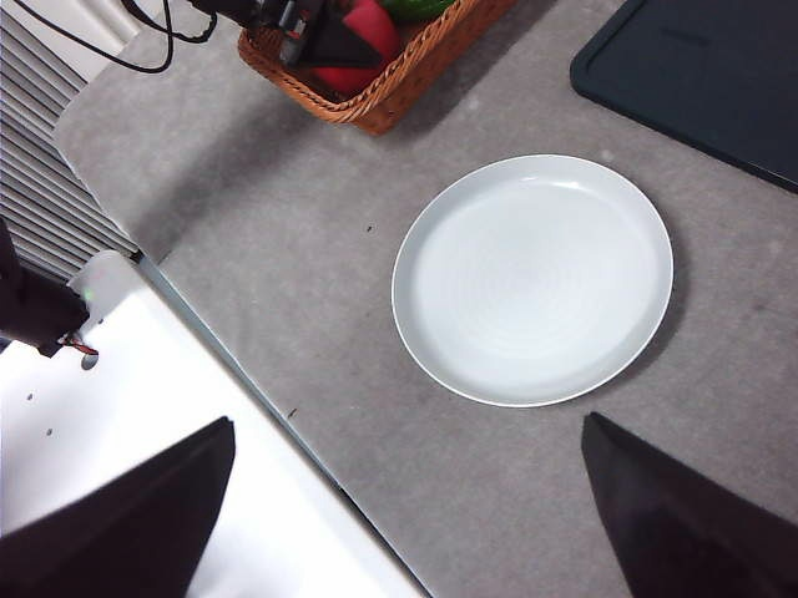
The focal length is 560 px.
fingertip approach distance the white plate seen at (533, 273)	10.4 inches.
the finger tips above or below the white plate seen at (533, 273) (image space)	Below.
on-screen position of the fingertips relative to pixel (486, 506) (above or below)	Above.
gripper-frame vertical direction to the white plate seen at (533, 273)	Down.
